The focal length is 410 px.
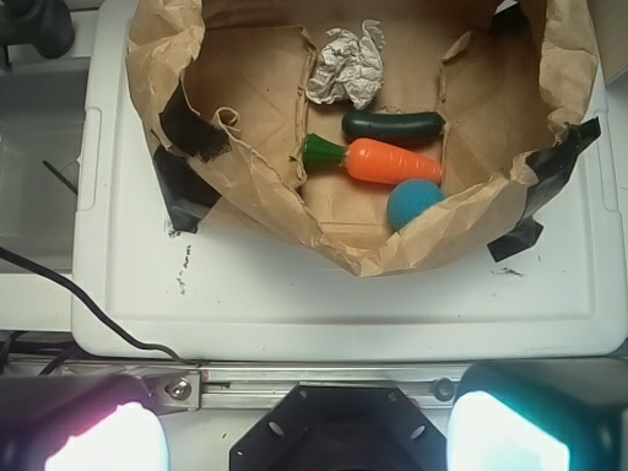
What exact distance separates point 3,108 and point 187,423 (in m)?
0.324

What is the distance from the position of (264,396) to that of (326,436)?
0.059 m

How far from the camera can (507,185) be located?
0.184 meters

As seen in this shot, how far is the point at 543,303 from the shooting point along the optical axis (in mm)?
289

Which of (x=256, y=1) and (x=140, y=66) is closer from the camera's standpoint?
(x=140, y=66)

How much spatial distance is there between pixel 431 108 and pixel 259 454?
273 millimetres

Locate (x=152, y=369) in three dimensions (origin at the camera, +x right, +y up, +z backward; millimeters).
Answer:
(-111, -92, -266)

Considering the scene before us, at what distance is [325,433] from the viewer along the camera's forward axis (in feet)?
0.775

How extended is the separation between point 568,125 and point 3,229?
0.423 metres

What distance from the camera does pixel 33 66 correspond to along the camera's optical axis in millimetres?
320

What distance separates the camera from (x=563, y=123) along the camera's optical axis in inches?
7.55

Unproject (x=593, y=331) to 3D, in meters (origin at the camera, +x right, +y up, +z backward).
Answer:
(0.202, -0.069, -0.286)

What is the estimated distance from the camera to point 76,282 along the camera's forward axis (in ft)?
0.918

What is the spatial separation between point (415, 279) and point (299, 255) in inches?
3.28

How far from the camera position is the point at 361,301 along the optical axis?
0.285m

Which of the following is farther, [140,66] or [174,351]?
[174,351]

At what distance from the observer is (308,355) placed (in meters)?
0.278

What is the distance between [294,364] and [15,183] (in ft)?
0.987

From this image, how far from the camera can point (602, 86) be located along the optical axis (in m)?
0.317

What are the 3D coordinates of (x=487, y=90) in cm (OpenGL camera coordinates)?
(13.1, 10.9, -31.0)
